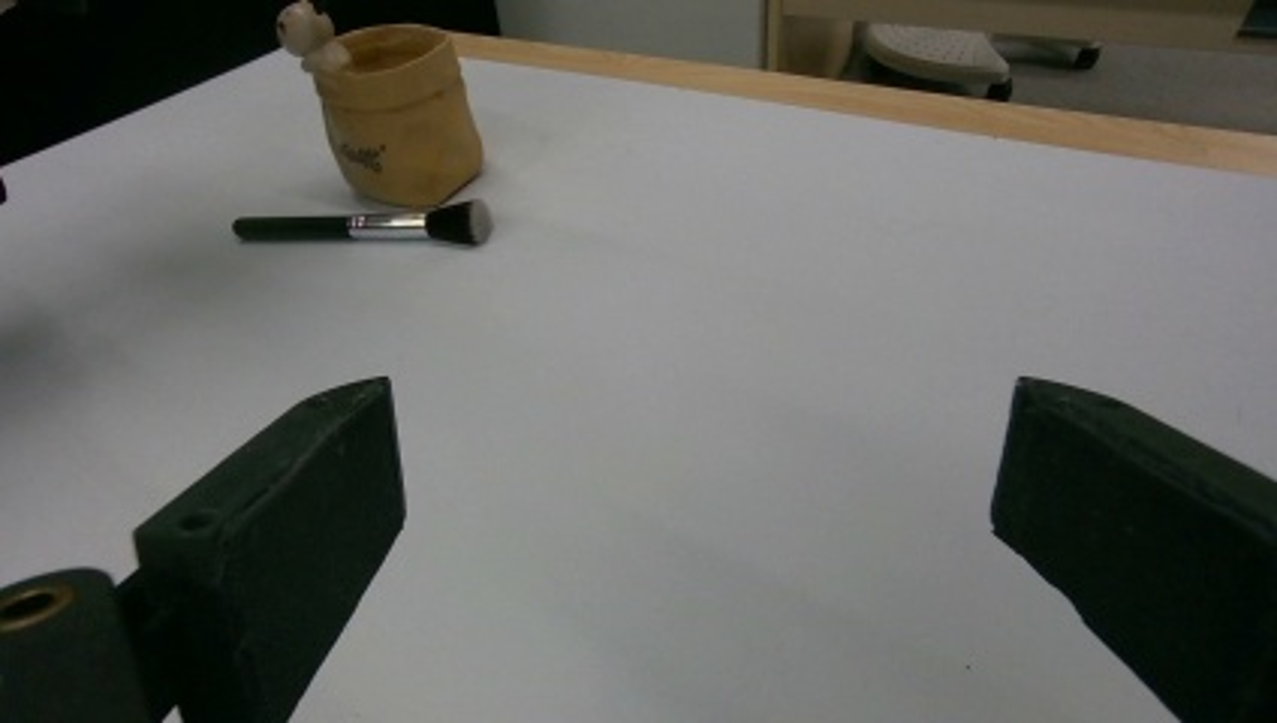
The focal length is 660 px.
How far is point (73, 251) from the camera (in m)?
0.371
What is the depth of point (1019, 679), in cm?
16.8
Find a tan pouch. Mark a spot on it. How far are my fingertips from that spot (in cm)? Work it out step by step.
Where the fingertips would meet: pixel (689, 398), depth ≈ 11.2 cm
Tan pouch: pixel (402, 128), depth ≈ 33.4 cm
Ahead = object depth - fingertip depth = 33.4 - 11.2 = 22.2 cm
Right of the fingertips ≈ -12.9 cm
Down from the fingertips ≈ -12.5 cm
Distance = √(ahead² + right² + down²) = √(22.2² + (-12.9)² + (-12.5)²) = 28.6 cm
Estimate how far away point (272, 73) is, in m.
0.564
